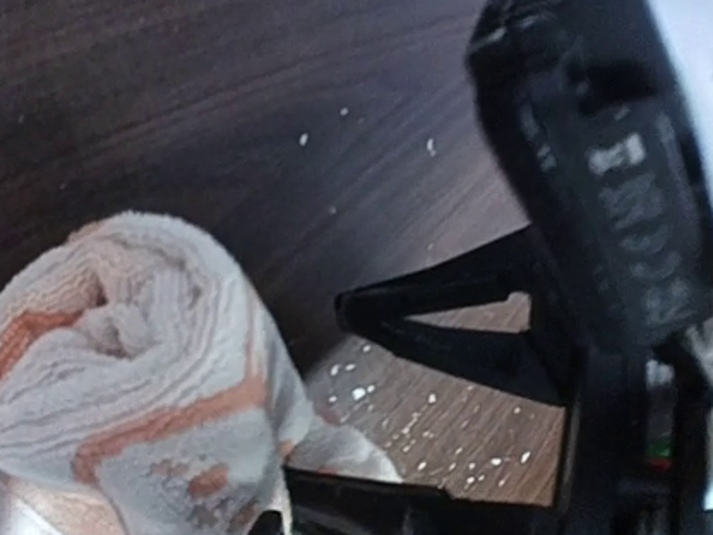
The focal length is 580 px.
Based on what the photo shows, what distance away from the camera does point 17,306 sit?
105 millimetres

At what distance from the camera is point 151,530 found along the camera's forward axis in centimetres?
8.6

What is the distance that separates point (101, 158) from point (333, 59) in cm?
9.1

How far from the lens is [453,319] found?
0.805ft

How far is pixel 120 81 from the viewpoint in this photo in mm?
138

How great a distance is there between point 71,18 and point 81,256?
0.217ft

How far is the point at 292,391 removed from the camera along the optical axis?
14.4cm

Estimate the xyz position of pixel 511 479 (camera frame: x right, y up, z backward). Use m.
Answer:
(0.084, -0.114, -0.290)

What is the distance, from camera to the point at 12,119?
0.118 metres

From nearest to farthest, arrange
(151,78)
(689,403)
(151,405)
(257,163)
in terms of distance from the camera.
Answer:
(151,405) → (689,403) → (151,78) → (257,163)

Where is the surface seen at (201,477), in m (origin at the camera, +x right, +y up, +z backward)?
(-0.025, -0.034, -0.087)

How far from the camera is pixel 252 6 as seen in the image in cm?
16.6

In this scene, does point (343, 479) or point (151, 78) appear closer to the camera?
point (343, 479)

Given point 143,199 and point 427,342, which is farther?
point 427,342

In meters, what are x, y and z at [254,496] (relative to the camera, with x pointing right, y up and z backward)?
(-0.018, -0.041, -0.096)

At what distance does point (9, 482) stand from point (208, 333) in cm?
5.5

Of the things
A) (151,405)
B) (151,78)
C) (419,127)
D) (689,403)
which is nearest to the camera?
(151,405)

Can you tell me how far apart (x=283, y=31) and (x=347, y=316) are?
0.308ft

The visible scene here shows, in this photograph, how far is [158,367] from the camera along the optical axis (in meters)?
0.084

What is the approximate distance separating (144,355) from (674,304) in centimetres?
7.9

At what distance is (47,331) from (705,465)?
134mm

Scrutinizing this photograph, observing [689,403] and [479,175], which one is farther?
[479,175]

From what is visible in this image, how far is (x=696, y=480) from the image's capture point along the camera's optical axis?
9.3cm
